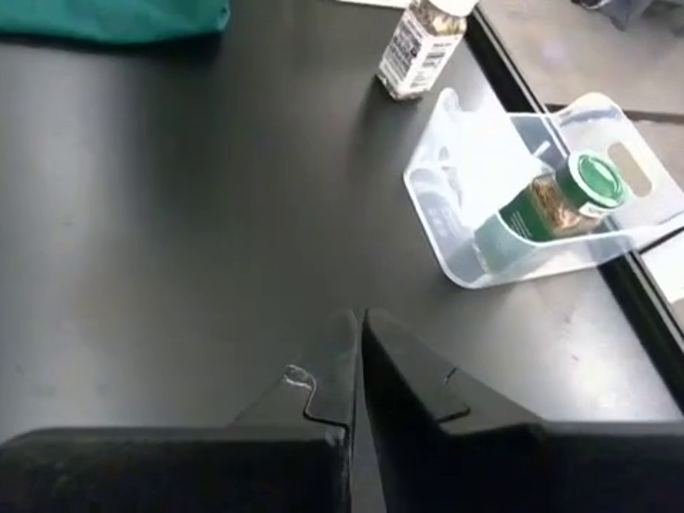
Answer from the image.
**Question:** How wide should I open the fingers to get around the lid at (x=589, y=180)? Tell me briefly.
**Answer:** Close to 0.040 m.

**Question:** Along the viewing direction, how far away is the lid at (x=589, y=180)? Tell me briefly.
**Answer:** Roughly 0.293 m from the viewpoint.

